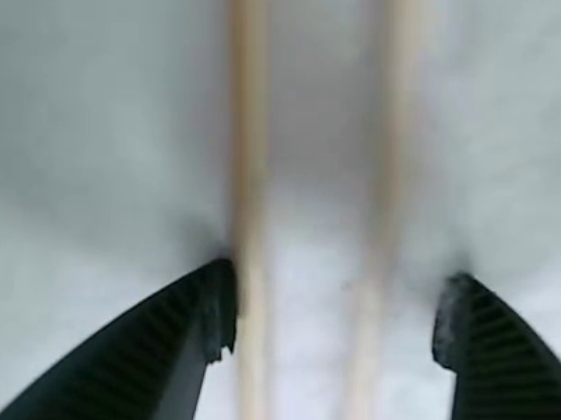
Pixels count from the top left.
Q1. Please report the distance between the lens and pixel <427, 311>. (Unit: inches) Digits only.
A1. 5.6

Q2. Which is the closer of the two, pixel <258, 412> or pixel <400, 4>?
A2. pixel <400, 4>

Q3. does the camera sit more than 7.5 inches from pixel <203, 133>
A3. no

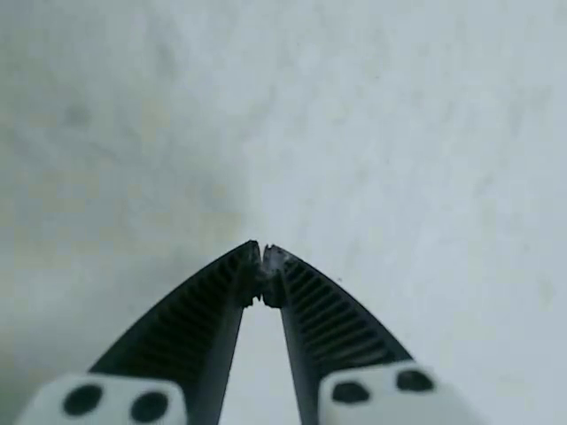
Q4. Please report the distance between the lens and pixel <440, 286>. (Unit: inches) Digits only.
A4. 6.8

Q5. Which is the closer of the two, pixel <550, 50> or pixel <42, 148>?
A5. pixel <42, 148>

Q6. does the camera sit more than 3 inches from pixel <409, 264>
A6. yes

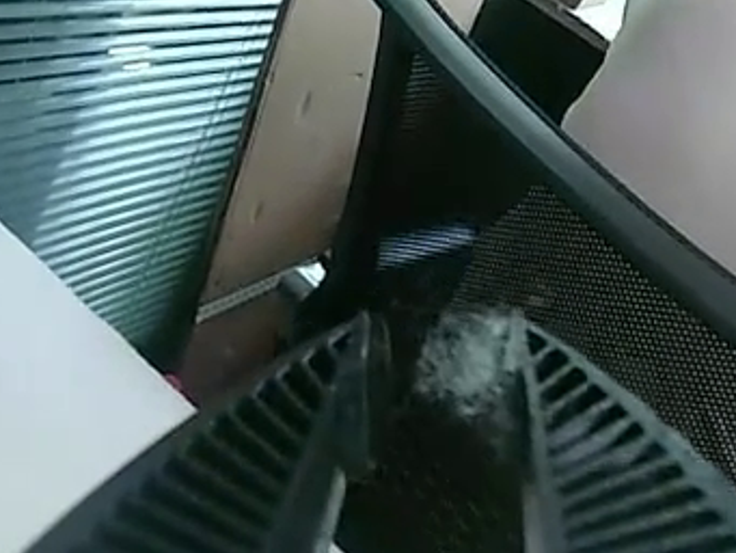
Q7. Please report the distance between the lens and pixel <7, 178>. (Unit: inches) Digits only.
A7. 35.6

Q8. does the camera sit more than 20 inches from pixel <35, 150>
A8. yes

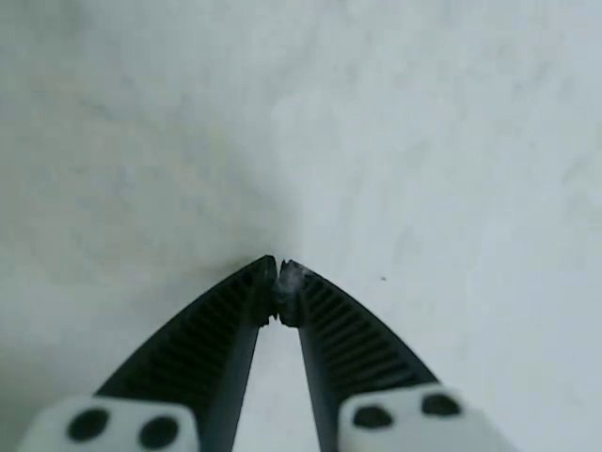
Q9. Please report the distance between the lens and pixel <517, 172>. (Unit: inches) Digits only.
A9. 5.7

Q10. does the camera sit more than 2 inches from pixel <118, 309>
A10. yes

